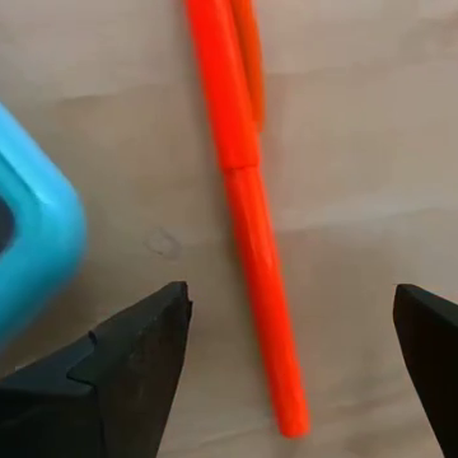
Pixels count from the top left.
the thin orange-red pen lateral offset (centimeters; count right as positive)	-2.0
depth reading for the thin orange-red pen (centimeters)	10.9
